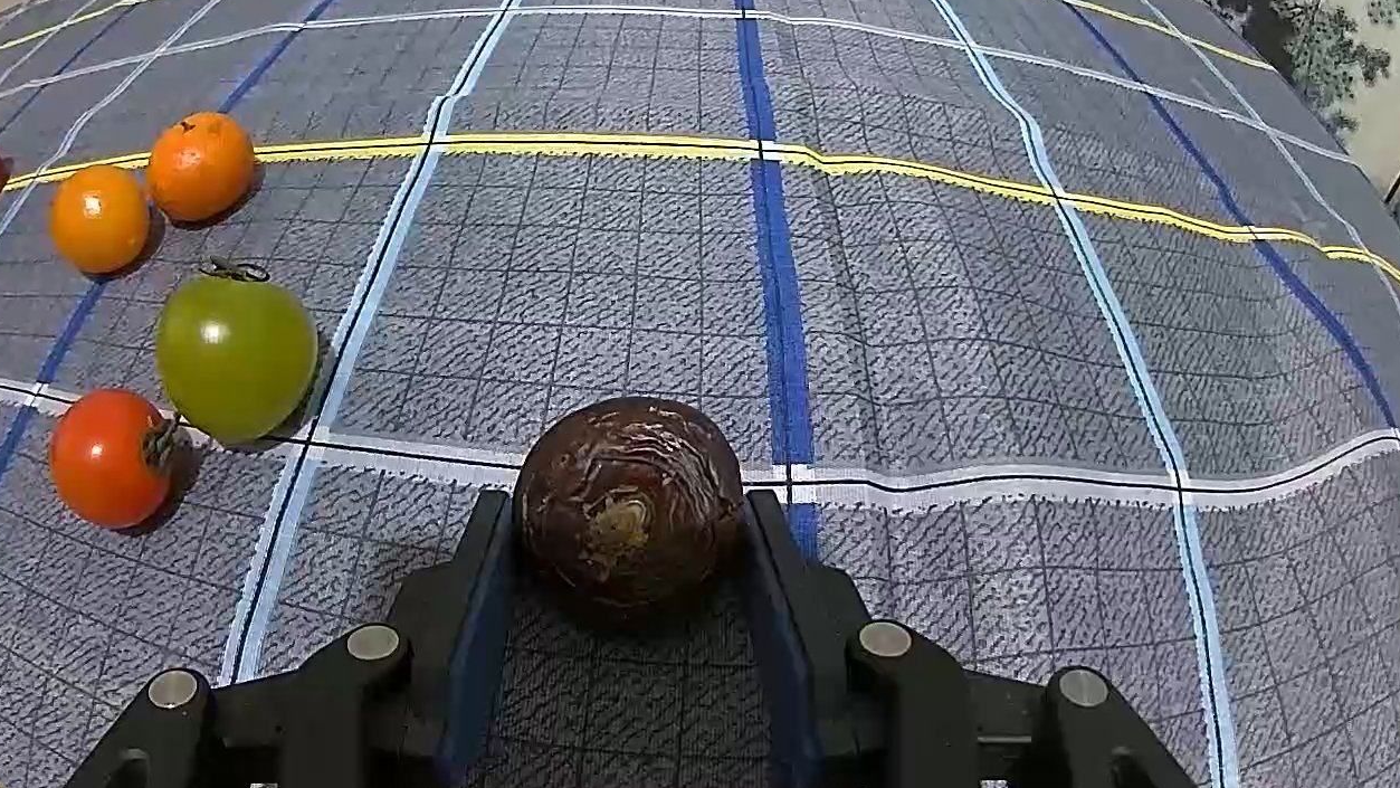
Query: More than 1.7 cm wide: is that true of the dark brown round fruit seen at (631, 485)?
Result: yes
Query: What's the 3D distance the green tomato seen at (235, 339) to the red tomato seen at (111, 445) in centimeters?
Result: 3.7 cm
